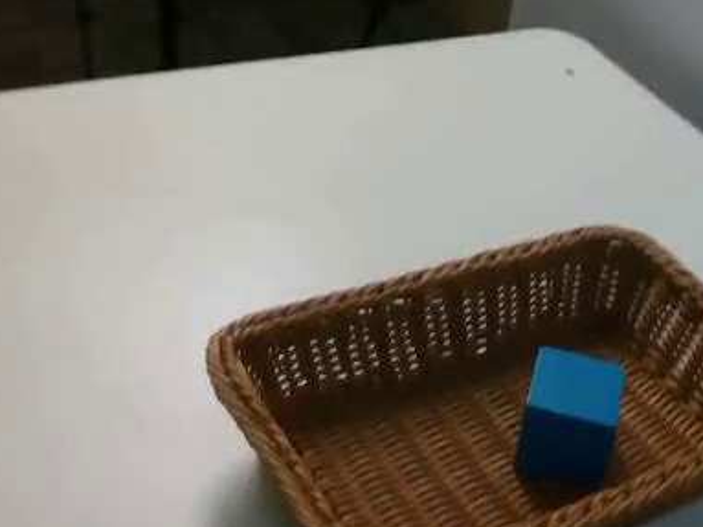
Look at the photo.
| the blue cube long side | 70 millimetres |
| range the basket at <375, 395> to the blue cube at <575, 395> | 124 millimetres |
| true width of the blue cube | 48 millimetres |
| sensor-to-basket distance | 647 millimetres |
| the blue cube observed depth | 597 millimetres |
